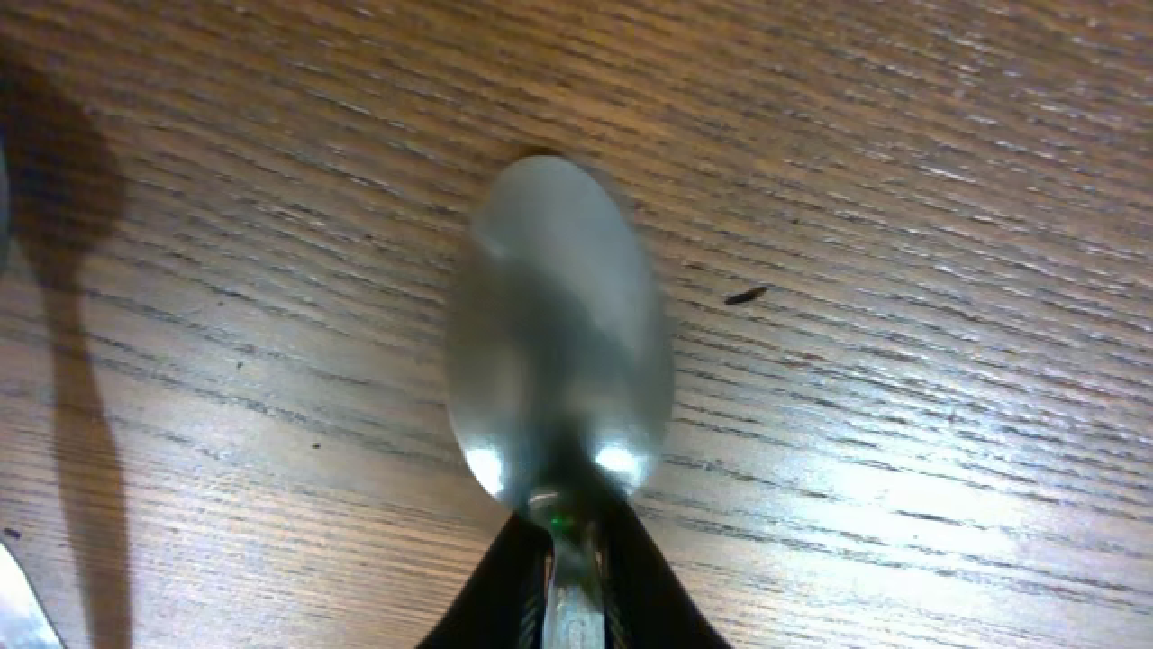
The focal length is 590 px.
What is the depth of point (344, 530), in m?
0.098
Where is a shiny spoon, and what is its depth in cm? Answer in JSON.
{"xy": [559, 325], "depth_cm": 7.7}
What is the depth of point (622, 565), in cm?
7.1
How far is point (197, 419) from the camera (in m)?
0.088
